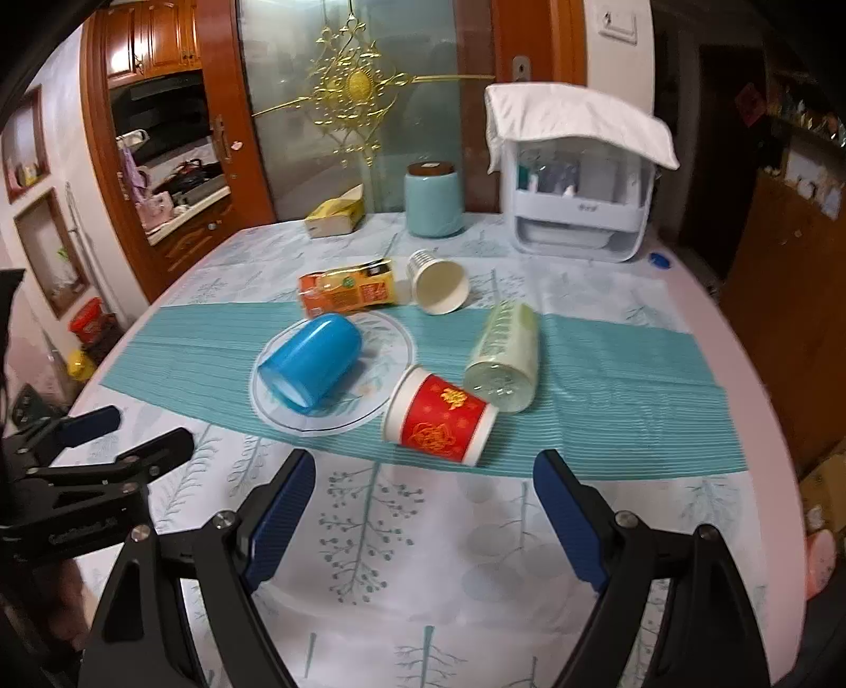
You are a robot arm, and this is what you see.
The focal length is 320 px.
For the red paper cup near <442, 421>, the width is 8 centimeters.
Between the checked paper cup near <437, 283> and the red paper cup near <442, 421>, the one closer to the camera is the red paper cup.
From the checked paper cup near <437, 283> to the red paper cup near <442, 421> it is 21 centimeters.
